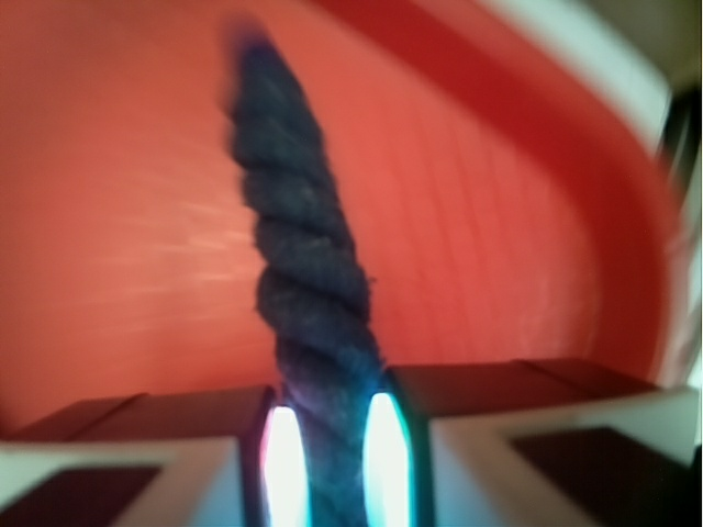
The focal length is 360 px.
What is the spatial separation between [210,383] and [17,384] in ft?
0.165

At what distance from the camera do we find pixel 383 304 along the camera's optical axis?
9.5 cm

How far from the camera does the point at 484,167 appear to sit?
0.099 meters

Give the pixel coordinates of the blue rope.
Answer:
[301, 251]

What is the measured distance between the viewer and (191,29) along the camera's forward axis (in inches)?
3.72

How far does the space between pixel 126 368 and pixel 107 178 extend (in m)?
0.048

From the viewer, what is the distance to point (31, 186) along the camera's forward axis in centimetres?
8.8

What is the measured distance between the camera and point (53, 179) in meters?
0.088

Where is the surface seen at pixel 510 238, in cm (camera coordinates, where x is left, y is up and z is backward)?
(-4.9, 0.8, -9.8)

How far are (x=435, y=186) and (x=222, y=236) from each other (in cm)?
5.8

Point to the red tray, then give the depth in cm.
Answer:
(131, 221), 9.0 cm

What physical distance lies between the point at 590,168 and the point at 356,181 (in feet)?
0.205

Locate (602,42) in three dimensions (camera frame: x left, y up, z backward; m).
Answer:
(-0.087, 0.073, -0.106)

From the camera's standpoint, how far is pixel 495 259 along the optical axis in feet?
0.321

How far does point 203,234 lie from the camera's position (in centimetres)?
9.2

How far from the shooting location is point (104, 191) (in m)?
0.089
